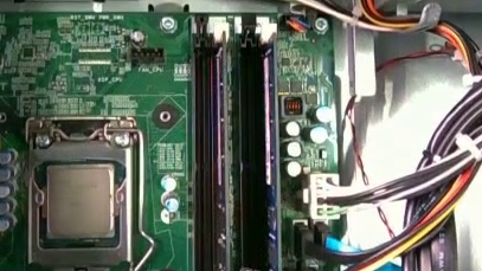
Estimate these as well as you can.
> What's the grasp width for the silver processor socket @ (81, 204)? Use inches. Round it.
1 inch.
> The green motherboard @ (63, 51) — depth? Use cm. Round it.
22 centimeters.
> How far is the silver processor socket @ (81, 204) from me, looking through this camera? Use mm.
207 millimeters.
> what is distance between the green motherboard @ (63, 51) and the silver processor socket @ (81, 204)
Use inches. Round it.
3 inches.
